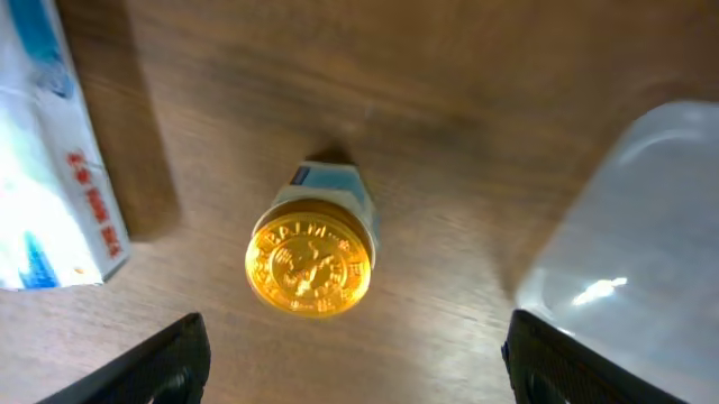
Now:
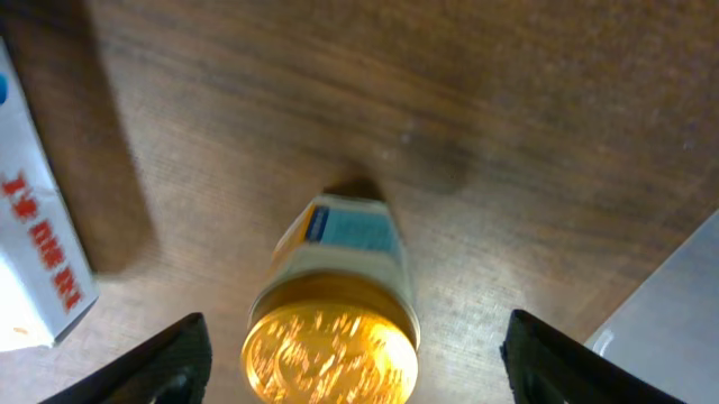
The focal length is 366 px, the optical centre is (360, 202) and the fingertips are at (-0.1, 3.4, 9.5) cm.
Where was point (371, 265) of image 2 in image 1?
[338, 197]
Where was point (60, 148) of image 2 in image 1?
[104, 132]
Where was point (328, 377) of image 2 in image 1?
[308, 272]
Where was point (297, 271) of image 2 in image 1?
[284, 201]
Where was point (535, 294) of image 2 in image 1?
[480, 238]
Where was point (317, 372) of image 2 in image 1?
[300, 268]
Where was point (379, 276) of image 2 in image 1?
[344, 204]
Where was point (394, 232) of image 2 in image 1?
[362, 188]
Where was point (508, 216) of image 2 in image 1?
[451, 174]
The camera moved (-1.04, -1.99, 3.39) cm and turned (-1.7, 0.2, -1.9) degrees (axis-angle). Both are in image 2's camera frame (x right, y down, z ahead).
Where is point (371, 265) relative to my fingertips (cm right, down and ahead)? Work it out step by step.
Match in image 1: (338, 197)
Lens distortion: small
Without the rotation = (338, 197) rotated by (1.7, -0.2, 1.9) degrees = (337, 185)
Parallax in y = 185 − 265 = -80 px
Pixels from centre = 185 − 202 = -17 px
Depth = (focal length × move down − pixels from centre × move ahead) / parallax = (366 × (-1.99) − (-17) × 3.39) / (-80) = (-728.34 − (-57.63)) / (-80) = -670.71 / (-80) = 8.4 cm
Right of the camera = (x − centre x) × depth / focal length = (371 − 360) × 8.4 / 366 = 0.3 cm
Down from the camera = (y − centre y) × depth / focal length = (265 − 202) × 8.4 / 366 = 1.4 cm
Offset = (right, down, depth) − fingertips = (0.3, 1.4, 8.4) − (-0.1, 3.4, 9.5) = (0.4, -2.0, -1.1) cm
If I closed now, would that point be between the fingertips? no
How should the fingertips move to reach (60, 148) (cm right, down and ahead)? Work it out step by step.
Match in image 1: (104, 132)
Lens distortion: small
Without the rotation = (104, 132) rotated by (1.7, -0.2, 1.9) degrees = (103, 112)
Parallax in x = 103 − 60 = 43 px
Pixels from centre = 103 − 360 = -257 px
Depth = (focal length × move right − pixels from centre × move ahead) / parallax = (366 × (-1.04) − (-257) × 3.39) / 43 = (-380.64 − (-871.23)) / 43 = 490.59 / 43 = 11.4 cm
Right of the camera ≈ -9.5 cm
Down from the camera ≈ -1.7 cm
Offset = (right, down, depth) − fingertips = (-9.5, -1.7, 11.4) − (-0.1, 3.4, 9.5) = (-9.4, -5.1, 1.9) cm
If I closed now, would that point be between the fingertips? no
